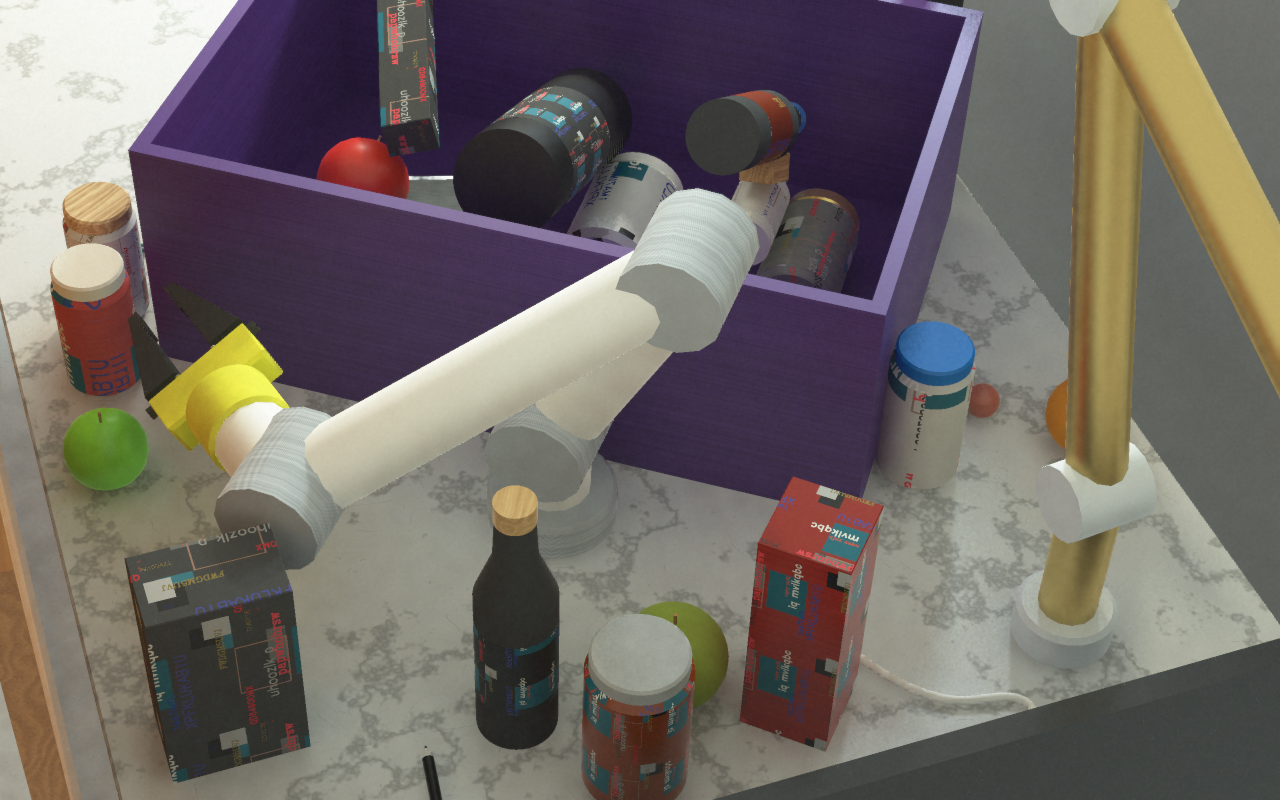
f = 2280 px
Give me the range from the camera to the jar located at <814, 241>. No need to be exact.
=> The photo places the jar located at <814, 241> at a depth of 1.9 m.
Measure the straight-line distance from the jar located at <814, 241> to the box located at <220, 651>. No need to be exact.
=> Between the jar located at <814, 241> and the box located at <220, 651>, the distance is 0.7 m.
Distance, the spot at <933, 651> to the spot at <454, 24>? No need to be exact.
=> The straight-line distance between the spot at <933, 651> and the spot at <454, 24> is 0.8 m.
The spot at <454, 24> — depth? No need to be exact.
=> The distance from the camera to the spot at <454, 24> comes out to 2.1 m.
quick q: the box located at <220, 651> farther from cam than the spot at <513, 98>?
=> No.
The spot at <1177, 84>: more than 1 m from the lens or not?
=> Yes.
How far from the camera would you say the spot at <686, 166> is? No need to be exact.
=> The distance from the camera to the spot at <686, 166> comes out to 2.1 m.
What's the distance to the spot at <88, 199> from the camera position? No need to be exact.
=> The distance between the lens and the spot at <88, 199> is 1.9 m.
